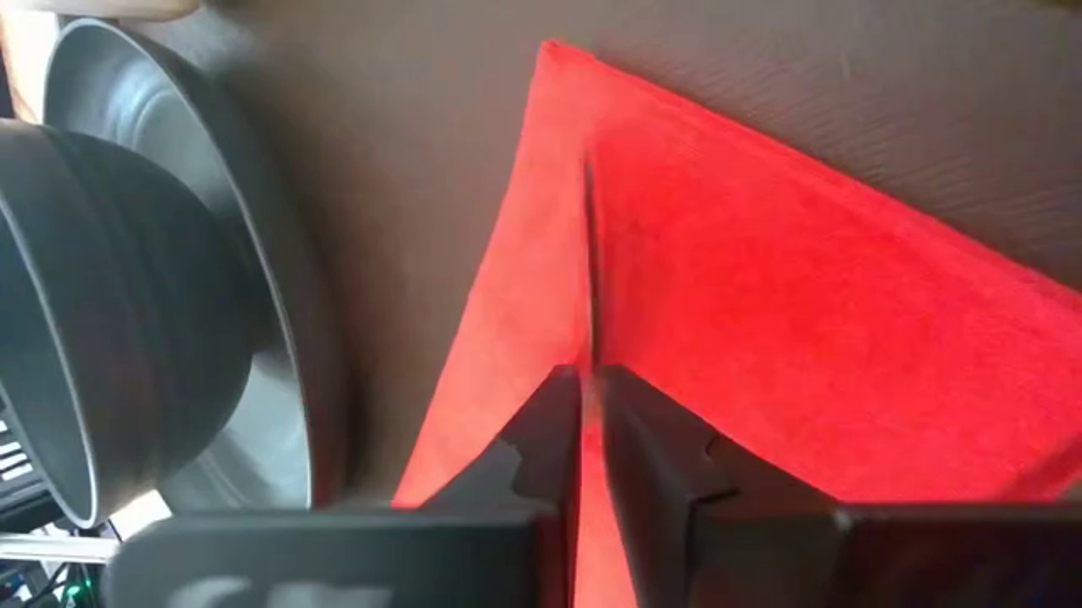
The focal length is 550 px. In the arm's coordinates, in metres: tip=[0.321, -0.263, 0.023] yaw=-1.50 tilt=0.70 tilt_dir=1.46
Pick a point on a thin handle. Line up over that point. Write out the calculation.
Thin handle: pixel (589, 269)
Where the gripper would land: (644, 369)
Offset right in the image: about -0.012 m
Offset up in the image: about 0.022 m
Image right, in the arm's axes = (cos(yaw), sin(yaw)) = (cos(-1.50), sin(-1.50)) = (0.071, -0.997)
Image up, in the arm's axes = (-sin(yaw), cos(yaw)) = (0.997, 0.071)
Move = offset right * image right + offset up * image up = -0.012 * (0.071, -0.997) + 0.022 * (0.997, 0.071) = (0.021, 0.014) m
New position = tip + move = (0.321, -0.263) + (0.021, 0.014) = (0.342, -0.249) m
Length of the move = sqrt(0.021^2 + 0.014^2) = 0.025 m
Lined up to begin with (within 0.02 m)? 0.025 >= 0.02, so no
